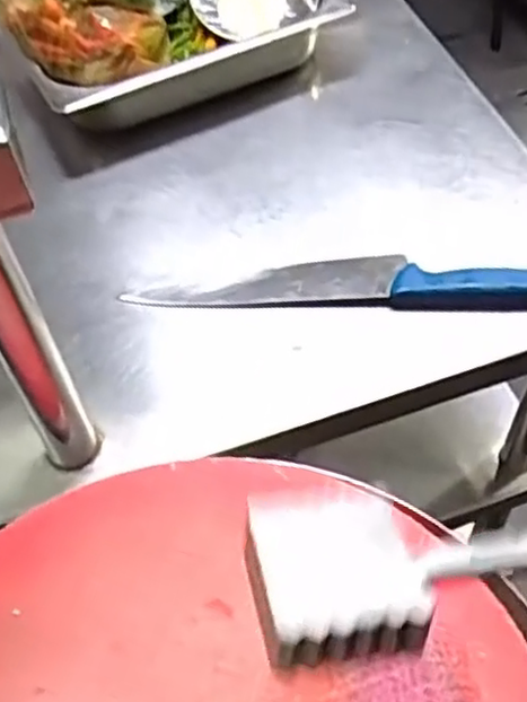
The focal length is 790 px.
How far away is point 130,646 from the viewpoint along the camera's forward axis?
1.470ft

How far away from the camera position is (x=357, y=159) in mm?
763

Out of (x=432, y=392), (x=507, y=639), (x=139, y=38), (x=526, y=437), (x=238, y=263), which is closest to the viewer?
(x=507, y=639)

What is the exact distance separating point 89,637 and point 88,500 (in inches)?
3.40

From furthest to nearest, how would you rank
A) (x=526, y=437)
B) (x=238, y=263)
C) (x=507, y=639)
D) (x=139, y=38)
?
(x=526, y=437), (x=139, y=38), (x=238, y=263), (x=507, y=639)

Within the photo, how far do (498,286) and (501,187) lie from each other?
0.150m

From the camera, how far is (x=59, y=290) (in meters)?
0.683

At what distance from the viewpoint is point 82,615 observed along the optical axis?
0.459 metres

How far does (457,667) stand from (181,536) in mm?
180

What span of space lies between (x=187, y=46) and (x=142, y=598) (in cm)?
59.1

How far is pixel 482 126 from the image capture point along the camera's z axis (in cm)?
79.8

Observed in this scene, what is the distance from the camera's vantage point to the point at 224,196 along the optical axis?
0.756 meters

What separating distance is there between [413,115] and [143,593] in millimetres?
555

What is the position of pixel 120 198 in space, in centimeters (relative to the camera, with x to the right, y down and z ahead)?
(-13.4, -14.3, 75.2)

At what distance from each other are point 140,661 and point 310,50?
2.110 feet

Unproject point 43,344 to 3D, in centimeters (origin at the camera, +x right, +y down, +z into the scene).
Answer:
(-13.7, -0.4, 49.8)

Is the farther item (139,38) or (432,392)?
(139,38)

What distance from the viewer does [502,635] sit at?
17.40 inches

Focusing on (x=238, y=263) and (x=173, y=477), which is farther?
(x=238, y=263)

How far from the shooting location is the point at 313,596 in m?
0.294

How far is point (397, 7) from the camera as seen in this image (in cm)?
92.0

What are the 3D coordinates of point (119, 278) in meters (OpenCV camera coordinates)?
(-0.126, -0.063, 0.701)
